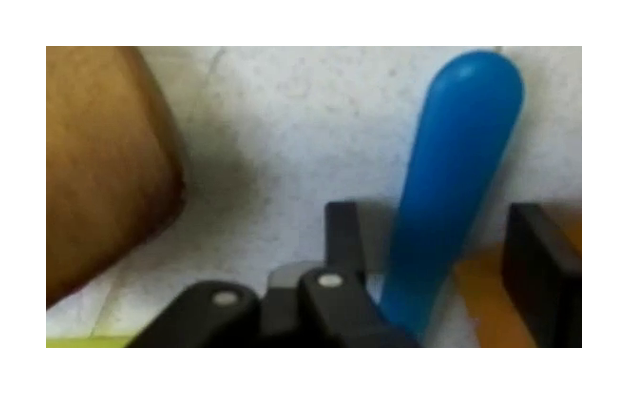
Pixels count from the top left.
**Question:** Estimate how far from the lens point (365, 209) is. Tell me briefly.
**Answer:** Depth: 17.2cm.

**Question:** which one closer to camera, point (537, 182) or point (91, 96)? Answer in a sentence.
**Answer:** That would be point (91, 96).

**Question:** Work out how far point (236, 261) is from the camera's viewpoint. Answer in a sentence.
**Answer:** That's 17.7cm.

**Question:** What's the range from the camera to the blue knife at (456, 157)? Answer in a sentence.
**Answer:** The depth is 15.6cm.

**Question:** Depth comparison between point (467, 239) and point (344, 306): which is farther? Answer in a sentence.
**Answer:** It would be point (467, 239).

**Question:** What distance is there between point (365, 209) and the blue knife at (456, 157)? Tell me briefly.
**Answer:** About 2.8cm apart.

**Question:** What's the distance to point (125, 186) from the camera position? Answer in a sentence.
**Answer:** That's 14.7cm.

